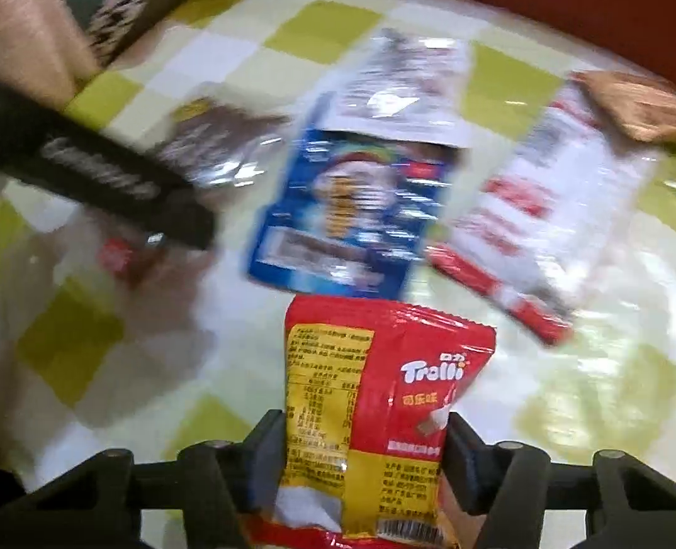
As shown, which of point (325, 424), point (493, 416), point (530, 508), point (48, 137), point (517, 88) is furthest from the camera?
point (517, 88)

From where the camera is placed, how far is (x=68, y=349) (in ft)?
0.678

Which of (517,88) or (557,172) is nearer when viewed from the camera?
(557,172)

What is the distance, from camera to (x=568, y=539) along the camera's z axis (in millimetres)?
136

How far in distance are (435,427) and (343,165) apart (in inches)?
4.66

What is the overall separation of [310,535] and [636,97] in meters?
0.230

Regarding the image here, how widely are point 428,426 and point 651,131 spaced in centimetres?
16.5

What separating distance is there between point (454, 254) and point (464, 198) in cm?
2.9

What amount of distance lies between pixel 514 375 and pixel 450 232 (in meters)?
0.062

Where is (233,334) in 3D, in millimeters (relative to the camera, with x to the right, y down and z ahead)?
(-44, 25, 192)

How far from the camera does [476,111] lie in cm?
21.4

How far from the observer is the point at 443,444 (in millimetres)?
123

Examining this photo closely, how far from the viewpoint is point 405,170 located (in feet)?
0.643

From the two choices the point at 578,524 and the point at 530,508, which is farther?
the point at 578,524

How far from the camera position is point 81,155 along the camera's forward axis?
0.104 meters

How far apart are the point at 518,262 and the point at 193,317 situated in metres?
0.138

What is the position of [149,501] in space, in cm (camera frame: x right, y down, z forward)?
(-3.9, 4.5, 8.1)

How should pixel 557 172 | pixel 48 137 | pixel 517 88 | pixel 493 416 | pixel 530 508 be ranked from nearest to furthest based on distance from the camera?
1. pixel 530 508
2. pixel 48 137
3. pixel 493 416
4. pixel 557 172
5. pixel 517 88

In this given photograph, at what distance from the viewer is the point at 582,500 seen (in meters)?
0.078

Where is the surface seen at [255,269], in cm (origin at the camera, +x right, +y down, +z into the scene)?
(-3.5, -0.2, 19.6)

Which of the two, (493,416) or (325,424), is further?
(493,416)

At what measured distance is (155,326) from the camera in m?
0.202

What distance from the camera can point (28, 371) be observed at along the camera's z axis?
20.7 centimetres
